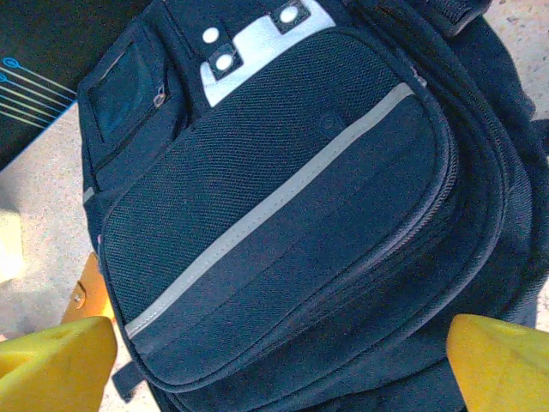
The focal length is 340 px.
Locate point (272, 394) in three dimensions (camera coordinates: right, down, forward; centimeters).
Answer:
(-0.2, 10.4, 18.7)

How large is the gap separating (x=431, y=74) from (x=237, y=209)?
0.135 metres

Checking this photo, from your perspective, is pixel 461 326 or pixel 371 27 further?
pixel 371 27

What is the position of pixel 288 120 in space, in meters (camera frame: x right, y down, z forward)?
(0.008, -0.052, 0.196)

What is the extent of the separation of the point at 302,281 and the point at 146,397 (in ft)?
0.916

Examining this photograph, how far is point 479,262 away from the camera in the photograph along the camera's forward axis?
0.482 ft

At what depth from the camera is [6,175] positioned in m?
0.625

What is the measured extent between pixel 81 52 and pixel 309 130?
1.496ft

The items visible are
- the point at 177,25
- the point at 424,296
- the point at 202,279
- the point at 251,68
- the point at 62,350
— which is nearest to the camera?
the point at 62,350

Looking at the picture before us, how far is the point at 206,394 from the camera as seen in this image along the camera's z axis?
209 mm

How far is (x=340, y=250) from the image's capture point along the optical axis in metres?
0.167

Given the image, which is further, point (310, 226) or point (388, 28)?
point (388, 28)

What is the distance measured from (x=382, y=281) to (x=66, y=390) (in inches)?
5.33

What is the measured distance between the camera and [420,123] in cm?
16.1

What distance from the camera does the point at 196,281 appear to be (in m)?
0.206

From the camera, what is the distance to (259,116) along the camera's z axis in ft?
0.675

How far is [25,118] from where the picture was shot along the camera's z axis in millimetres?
566

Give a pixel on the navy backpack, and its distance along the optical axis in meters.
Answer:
[283, 206], 0.186 meters
